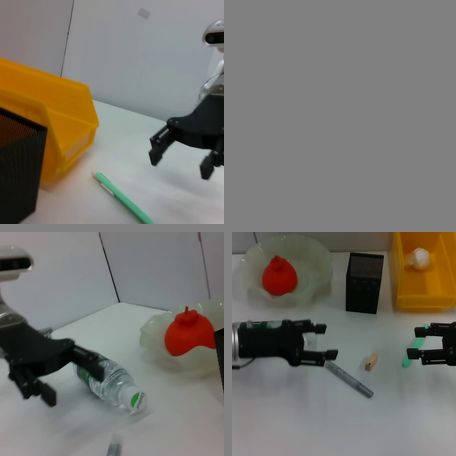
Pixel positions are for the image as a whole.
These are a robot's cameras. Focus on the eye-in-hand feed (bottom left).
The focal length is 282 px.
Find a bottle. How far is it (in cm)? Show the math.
Pixel: (108, 382)
Edge pixels: (101, 398), (124, 368)
Span in the image = sqrt((124 - 101)**2 + (398 - 368)**2) = 38 px
Actual span ~ 5.8 cm
Distance from the camera = focal length * actual span / span in the image = 282 * 5.8 / 38 = 43.0 cm
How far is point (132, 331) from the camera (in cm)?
69.3
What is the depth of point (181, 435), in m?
0.343
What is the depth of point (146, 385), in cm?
46.1
